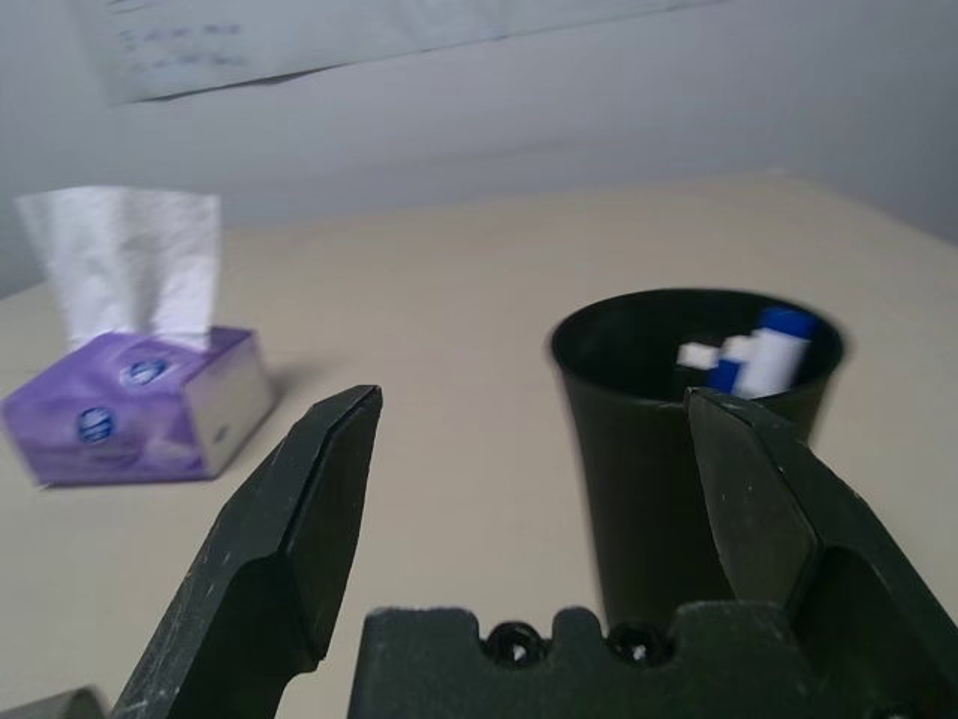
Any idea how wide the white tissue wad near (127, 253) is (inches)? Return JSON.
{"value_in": 4.2}
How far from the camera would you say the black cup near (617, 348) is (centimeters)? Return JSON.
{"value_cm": 21.3}
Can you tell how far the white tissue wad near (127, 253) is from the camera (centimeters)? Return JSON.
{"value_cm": 36.2}
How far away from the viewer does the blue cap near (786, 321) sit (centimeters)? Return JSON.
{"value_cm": 18.2}
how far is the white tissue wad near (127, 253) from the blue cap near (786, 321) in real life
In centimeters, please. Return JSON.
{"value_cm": 36.1}
